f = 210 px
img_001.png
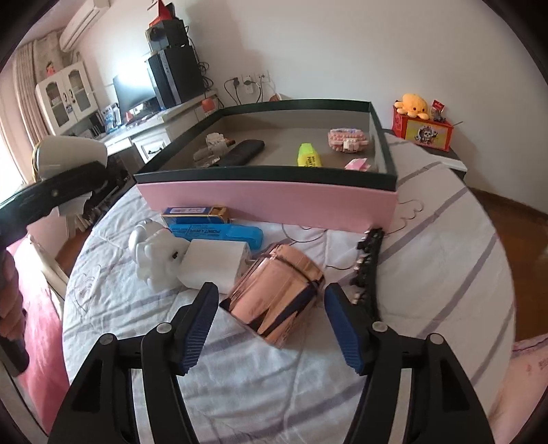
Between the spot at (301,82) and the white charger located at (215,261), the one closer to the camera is the white charger located at (215,261).
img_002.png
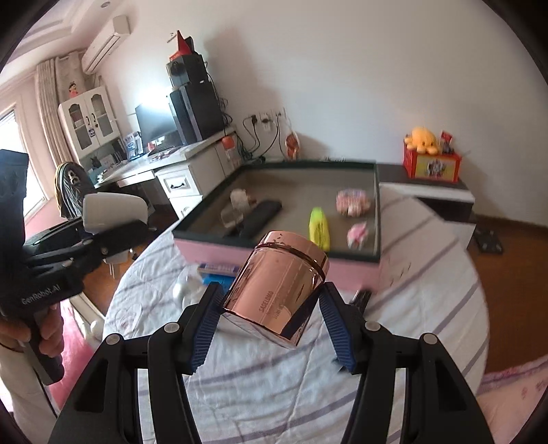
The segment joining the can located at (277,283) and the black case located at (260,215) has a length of 263 mm.
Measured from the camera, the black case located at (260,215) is 350 mm away.
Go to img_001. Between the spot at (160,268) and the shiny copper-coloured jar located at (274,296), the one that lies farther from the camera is the spot at (160,268).
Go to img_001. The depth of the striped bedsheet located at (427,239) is 147 mm.
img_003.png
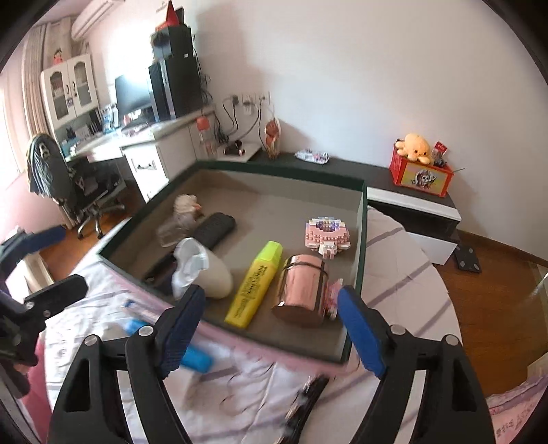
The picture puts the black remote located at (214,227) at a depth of 274 mm.
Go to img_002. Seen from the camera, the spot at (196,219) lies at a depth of 339 mm.
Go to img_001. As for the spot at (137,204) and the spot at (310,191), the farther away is the spot at (137,204).
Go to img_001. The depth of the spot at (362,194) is 142 mm.
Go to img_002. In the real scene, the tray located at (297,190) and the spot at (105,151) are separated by 2458 mm, point to point.
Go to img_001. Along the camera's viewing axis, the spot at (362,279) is 131 mm out.
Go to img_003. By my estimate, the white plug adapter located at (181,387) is 129 mm from the camera.
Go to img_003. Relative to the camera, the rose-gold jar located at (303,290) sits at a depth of 165 mm.
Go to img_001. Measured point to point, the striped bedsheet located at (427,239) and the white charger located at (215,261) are 179 mm apart.
